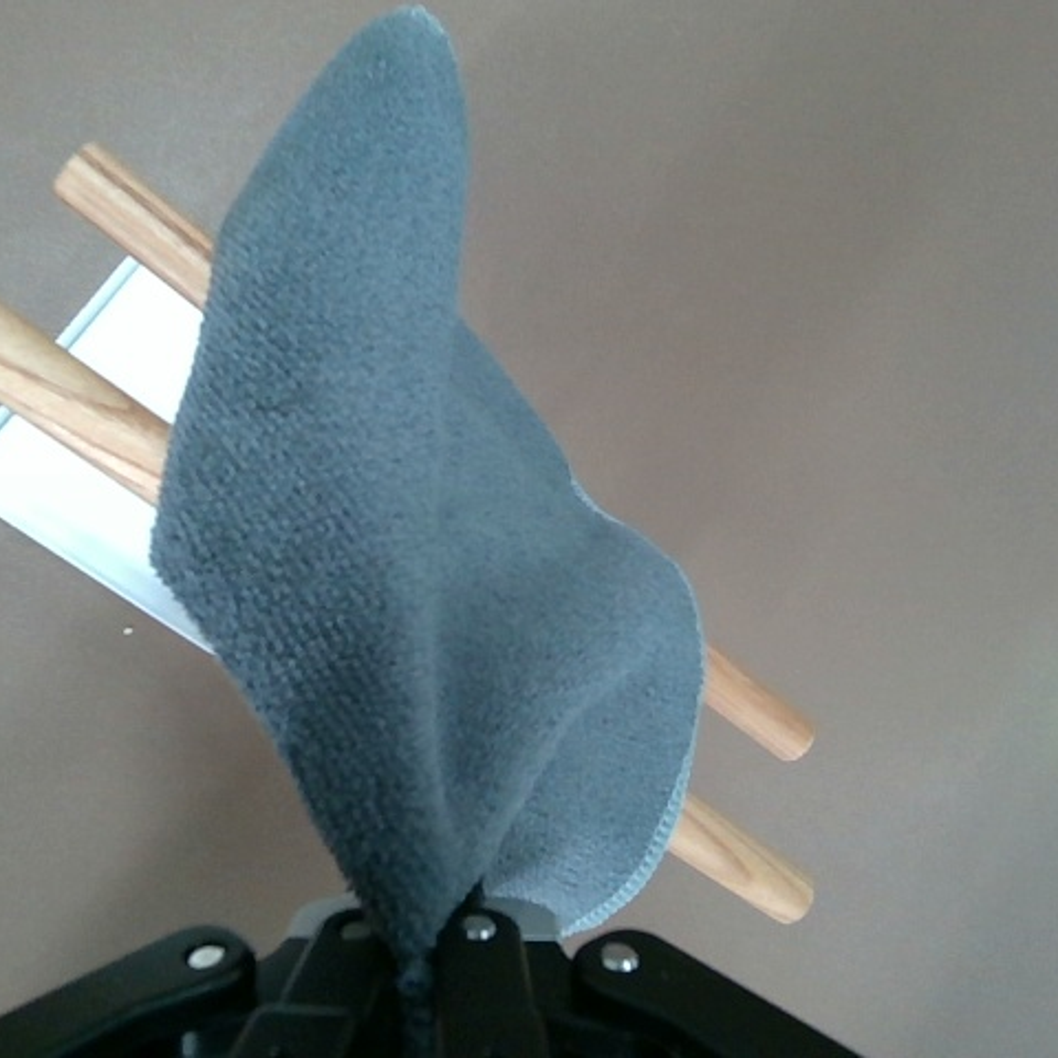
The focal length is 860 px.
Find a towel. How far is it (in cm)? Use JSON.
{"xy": [408, 576], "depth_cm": 12.3}
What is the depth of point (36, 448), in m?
0.263
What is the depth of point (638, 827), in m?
0.158
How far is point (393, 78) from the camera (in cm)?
13.9
